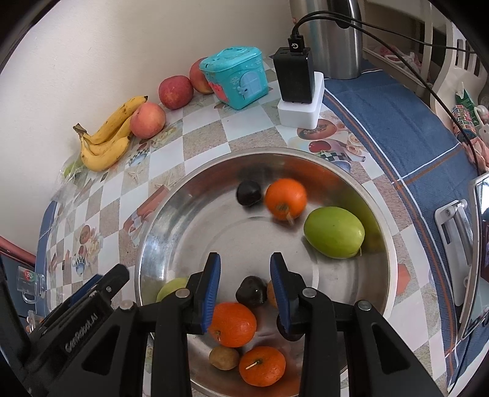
From the gripper camera's point of view, where exactly is the dark plum? Please answer with x, y, z in mm using the axes x right, y down, z forward.
5, -15, 174
